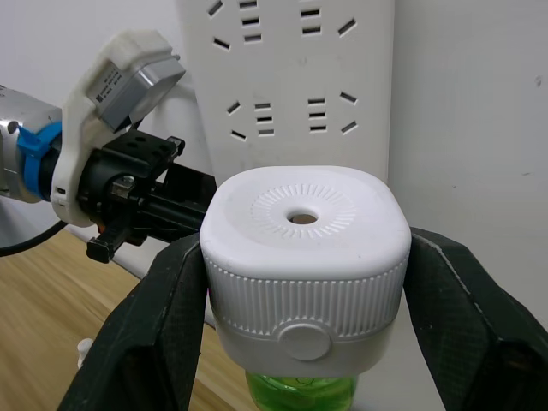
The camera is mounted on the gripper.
Q: Find the true width of the mosquito repellent heater at pixel <304, 257>. Give it in centimeters. Answer in a sentence.
A: Side to side, the width of the mosquito repellent heater at pixel <304, 257> is about 5.0 cm.
Q: Estimate depth: the mosquito repellent heater at pixel <304, 257>. Give it in centimeters. Answer in a sentence.
A: The depth of the mosquito repellent heater at pixel <304, 257> is 7.7 cm.
